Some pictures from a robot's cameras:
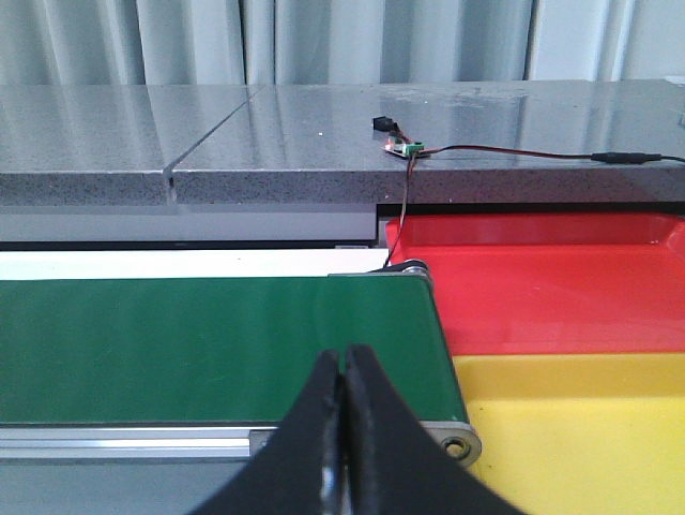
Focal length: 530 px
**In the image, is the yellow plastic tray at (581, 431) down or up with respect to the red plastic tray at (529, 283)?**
down

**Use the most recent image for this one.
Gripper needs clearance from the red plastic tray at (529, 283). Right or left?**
left

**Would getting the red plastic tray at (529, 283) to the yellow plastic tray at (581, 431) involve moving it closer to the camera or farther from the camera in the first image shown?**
closer

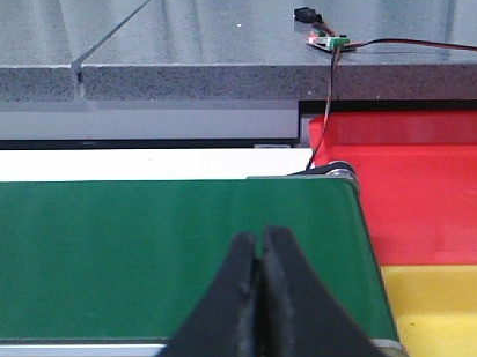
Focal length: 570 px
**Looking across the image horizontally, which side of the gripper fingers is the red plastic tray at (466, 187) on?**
right

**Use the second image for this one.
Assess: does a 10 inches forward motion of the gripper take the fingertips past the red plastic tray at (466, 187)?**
no

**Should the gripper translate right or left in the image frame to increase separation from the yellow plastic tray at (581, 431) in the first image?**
left

